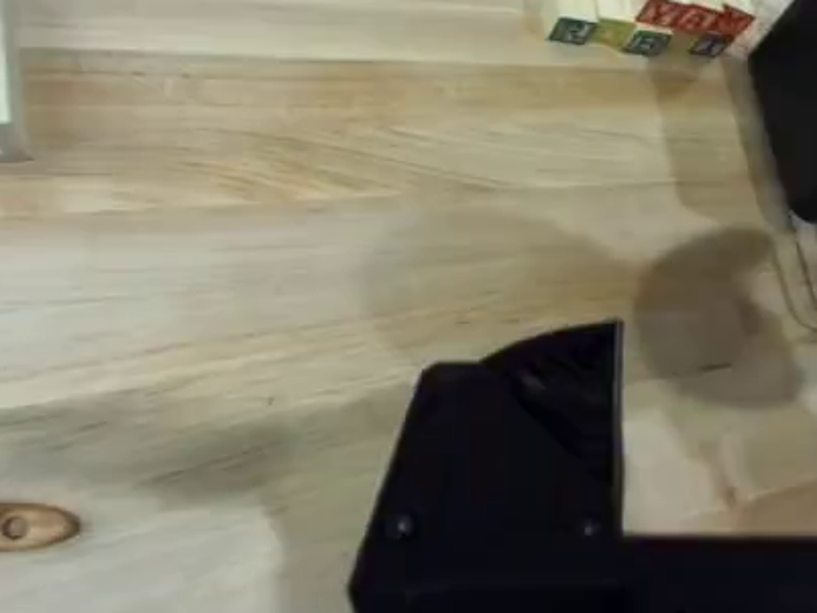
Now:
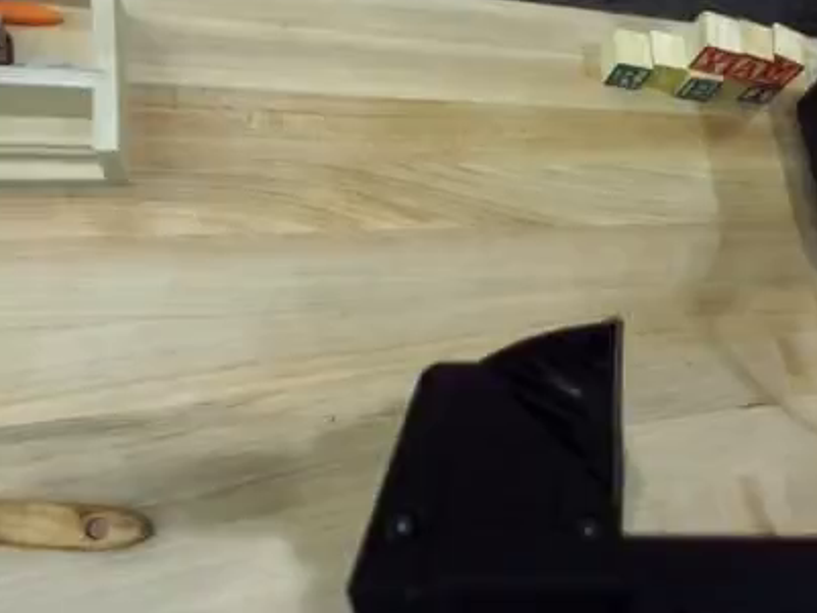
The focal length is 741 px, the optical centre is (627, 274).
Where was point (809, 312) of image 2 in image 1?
[766, 271]
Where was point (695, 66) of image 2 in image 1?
[642, 18]
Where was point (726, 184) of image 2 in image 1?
[678, 141]
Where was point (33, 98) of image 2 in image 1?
out of view
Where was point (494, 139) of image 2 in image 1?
[432, 101]
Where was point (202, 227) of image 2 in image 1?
[116, 203]
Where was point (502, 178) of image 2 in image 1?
[442, 141]
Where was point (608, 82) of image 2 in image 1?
[551, 37]
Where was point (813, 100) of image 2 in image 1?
[766, 52]
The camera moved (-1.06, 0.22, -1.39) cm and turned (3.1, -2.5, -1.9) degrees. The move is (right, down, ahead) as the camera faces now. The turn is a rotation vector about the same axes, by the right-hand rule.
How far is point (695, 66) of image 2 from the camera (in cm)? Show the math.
In image 1: (642, 18)
Lens distortion: small
Without the rotation = (642, 18) rotated by (-3.1, 2.5, 1.9) degrees = (682, 63)
Shift in x = 682 − 695 = -13 px
Pixels from centre = 682 − 627 = 55 px
Depth = (focal length × move right − pixels from centre × move ahead) / shift = (741 × (-1.06) − 55 × (-1.39)) / (-13) = (-785.46 − (-76.45)) / (-13) = -709.01 / (-13) = 54.5 cm
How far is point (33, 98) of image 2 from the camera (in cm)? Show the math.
In image 1: out of view, so can't triangulate
Depth by eye ≈ 36.5 cm
